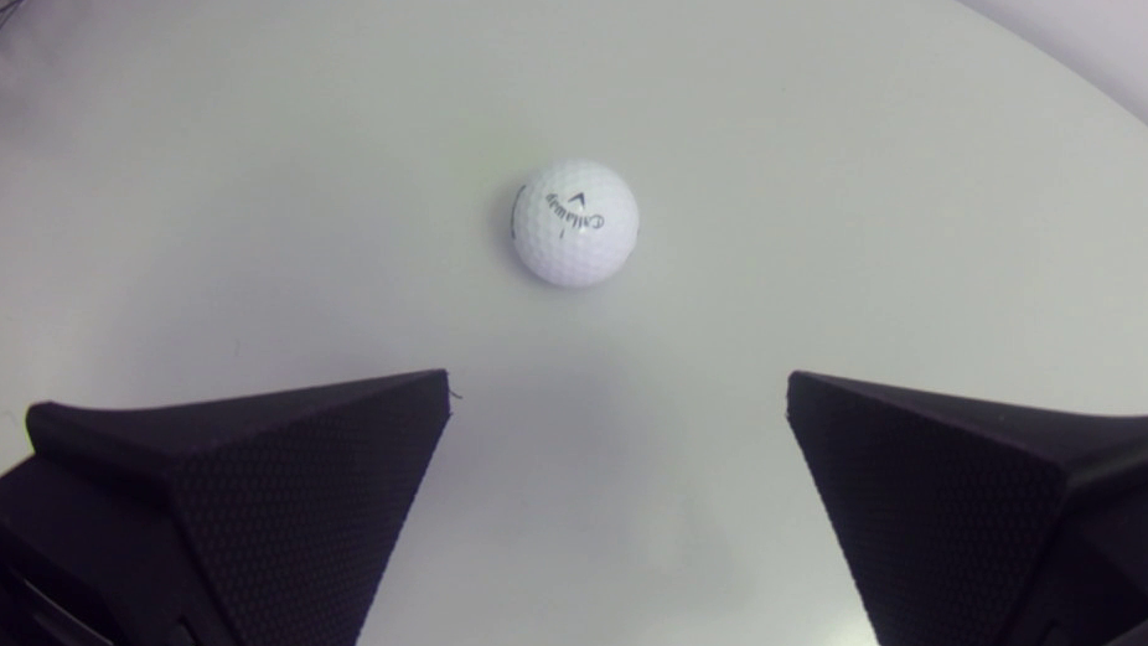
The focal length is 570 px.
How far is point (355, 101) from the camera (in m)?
0.250
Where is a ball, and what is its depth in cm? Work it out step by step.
Pixel: (574, 222)
Edges: (511, 224), (640, 224)
Apparent span = 640 - 511 = 129 px
Actual span ≈ 4.1 cm
Depth = focal length * actual span / apparent span = 570 * 4.1 / 129 = 18.1 cm
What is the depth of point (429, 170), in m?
0.229
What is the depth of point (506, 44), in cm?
27.2
